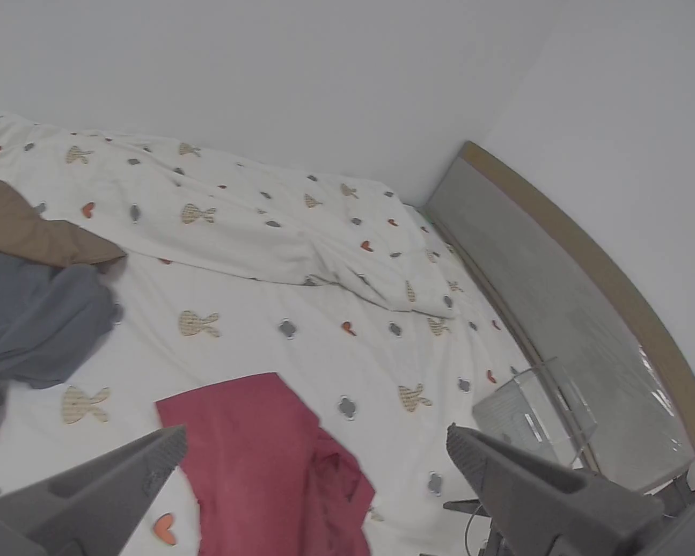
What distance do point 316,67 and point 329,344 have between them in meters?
0.894

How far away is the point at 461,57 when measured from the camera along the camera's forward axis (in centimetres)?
92.3

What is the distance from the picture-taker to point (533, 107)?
3.424ft

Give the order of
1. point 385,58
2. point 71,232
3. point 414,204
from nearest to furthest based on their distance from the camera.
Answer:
point 71,232 → point 385,58 → point 414,204

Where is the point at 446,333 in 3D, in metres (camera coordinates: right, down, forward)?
(0.283, 0.154, 0.771)

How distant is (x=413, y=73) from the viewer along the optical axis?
0.931 m

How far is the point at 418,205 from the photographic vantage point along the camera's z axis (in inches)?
56.38

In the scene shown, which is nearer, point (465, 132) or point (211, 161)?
point (211, 161)

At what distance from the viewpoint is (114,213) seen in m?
0.522

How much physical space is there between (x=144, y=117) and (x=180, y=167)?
0.269 m

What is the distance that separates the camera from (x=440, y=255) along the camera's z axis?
1145mm

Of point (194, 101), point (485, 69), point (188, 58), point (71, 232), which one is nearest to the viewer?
point (71, 232)

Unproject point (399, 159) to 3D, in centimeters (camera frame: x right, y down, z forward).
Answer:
(23.9, -52.8, 119.7)

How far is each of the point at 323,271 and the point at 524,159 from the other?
3.577 feet

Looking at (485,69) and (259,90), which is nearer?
(259,90)

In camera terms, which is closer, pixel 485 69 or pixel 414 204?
pixel 485 69

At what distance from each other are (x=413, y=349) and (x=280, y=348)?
1.103ft

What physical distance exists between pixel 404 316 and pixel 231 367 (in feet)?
1.549

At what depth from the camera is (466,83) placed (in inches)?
40.08

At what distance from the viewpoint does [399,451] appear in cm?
45.9

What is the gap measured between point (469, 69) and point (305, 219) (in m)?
0.973

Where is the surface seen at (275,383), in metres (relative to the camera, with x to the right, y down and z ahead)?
(-0.114, 0.172, 0.421)

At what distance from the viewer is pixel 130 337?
0.381 metres
